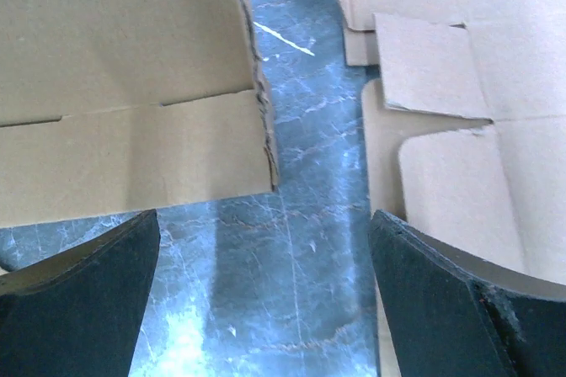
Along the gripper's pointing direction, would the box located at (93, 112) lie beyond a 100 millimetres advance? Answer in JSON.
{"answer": false}
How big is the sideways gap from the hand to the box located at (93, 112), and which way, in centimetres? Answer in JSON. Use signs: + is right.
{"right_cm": -9.6}
